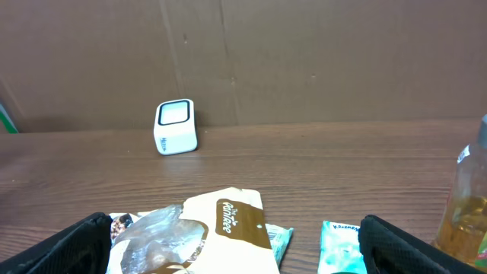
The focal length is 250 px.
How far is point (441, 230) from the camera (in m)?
0.240
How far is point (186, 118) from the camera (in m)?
0.552
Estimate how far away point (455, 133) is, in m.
0.484
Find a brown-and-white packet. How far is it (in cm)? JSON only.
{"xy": [227, 227], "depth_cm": 27.5}
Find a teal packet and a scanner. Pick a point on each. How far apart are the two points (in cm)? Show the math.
Teal packet: pixel (343, 247), depth ≈ 25.8 cm
Scanner: pixel (175, 126), depth ≈ 53.5 cm
Offset across the image ≈ 28.6 cm
Depth offset = 53.5 - 25.8 = 27.7 cm
Total distance = sqrt(offset across the image^2 + depth offset^2) = sqrt(28.6^2 + 27.7^2) = 39.8 cm
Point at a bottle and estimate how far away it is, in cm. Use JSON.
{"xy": [465, 217], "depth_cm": 21.1}
